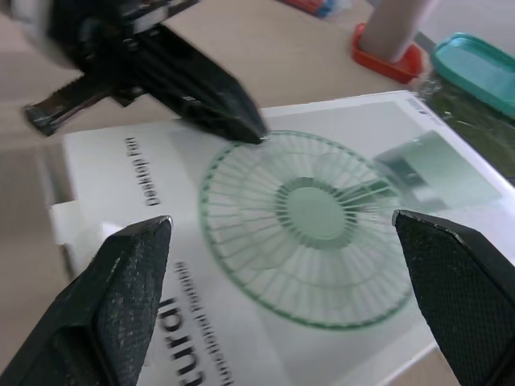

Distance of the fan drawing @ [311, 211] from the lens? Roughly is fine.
6 inches
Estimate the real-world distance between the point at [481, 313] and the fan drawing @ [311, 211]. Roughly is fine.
4 inches
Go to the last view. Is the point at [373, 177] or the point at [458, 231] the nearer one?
the point at [458, 231]
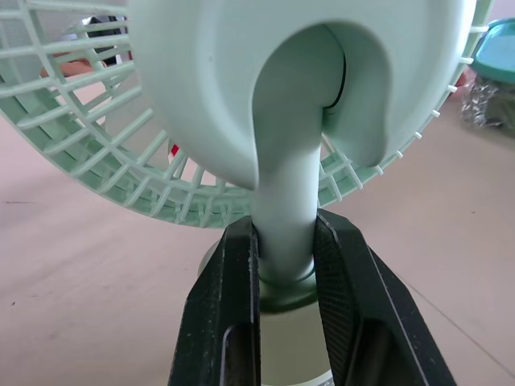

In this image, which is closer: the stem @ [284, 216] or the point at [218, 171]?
the point at [218, 171]
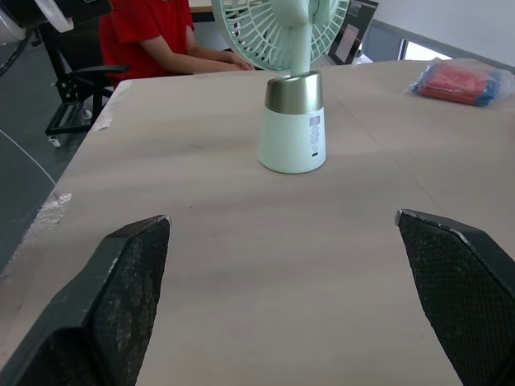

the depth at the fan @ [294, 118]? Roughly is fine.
13 inches
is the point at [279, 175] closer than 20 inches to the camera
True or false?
true
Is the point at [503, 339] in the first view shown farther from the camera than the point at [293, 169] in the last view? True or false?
false
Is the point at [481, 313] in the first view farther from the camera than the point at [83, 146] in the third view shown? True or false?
false
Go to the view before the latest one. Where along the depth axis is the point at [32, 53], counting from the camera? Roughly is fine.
3 inches
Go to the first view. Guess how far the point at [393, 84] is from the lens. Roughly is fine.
17 inches
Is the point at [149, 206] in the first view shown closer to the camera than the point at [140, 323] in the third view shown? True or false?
false
